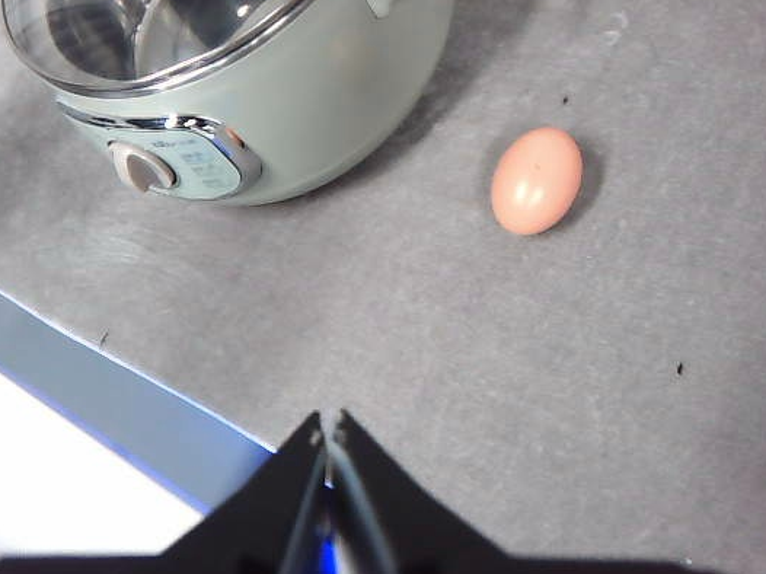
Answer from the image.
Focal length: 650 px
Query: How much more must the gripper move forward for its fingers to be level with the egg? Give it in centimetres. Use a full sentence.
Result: For the fingertips to be even with the egg, the arm must advance 22.2 cm.
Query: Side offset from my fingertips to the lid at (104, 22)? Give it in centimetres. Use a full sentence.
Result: The left-right offset of the lid with respect to the end effector is 14.9 cm to the left.
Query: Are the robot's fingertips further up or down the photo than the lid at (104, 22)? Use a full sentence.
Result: The robot's fingertips are further down in the photo.
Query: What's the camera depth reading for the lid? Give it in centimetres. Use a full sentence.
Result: Along the camera's viewing axis, the lid is 43.6 cm out.
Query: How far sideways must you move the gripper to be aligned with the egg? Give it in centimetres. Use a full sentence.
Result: Compared with the fingertips, the egg sits off to the side by 10.7 cm to the right.
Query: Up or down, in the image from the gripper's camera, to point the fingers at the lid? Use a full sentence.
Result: In image space, the end effector points at the lid after moving up.
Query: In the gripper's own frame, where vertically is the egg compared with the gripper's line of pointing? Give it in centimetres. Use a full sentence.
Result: From the hand camera's perspective, the egg is offset from the gripper centerline by 1.0 cm up.
